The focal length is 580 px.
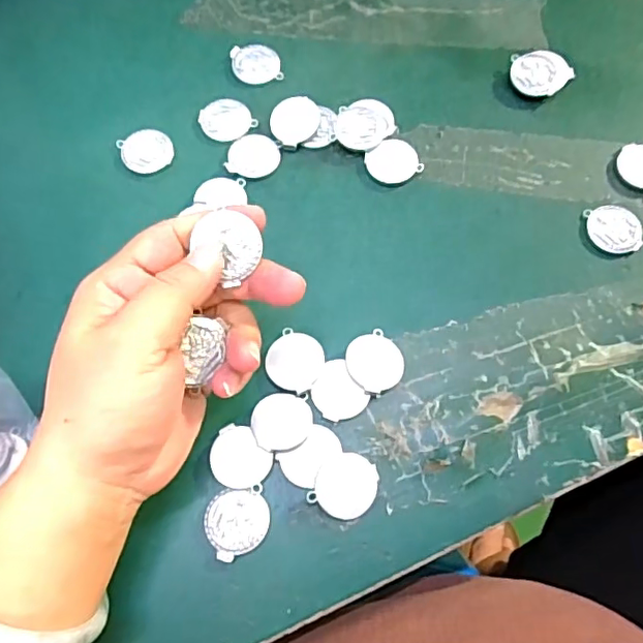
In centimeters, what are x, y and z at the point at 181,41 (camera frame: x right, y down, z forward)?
(-9.0, -17.9, 36.9)

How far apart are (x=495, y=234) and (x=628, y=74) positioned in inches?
5.79

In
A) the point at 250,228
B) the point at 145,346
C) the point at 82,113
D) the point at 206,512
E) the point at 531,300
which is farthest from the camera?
the point at 82,113

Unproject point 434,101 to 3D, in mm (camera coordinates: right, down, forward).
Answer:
(70, -136, 355)

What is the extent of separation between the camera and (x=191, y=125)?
34.6 cm

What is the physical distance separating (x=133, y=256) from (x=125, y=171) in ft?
0.42

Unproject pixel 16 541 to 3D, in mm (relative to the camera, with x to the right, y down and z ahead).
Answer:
(-106, 76, 200)

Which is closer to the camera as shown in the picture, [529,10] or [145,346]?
[145,346]

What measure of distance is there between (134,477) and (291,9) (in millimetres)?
313

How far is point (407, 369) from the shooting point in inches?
11.68

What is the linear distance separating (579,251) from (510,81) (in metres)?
0.12

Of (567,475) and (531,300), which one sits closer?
(567,475)

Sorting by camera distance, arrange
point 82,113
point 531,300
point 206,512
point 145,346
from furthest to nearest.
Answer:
point 82,113
point 531,300
point 206,512
point 145,346

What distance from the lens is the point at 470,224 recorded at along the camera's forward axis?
0.33m

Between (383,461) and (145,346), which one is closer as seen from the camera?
(145,346)

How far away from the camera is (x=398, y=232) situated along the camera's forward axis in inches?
12.79

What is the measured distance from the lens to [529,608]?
290 millimetres

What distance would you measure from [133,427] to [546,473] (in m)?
0.20

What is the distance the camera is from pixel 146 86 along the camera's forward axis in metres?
0.36

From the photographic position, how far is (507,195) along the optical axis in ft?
1.09

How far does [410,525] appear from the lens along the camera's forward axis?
0.886 feet

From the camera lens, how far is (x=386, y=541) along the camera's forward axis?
0.878 feet

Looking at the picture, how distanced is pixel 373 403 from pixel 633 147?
21.8cm
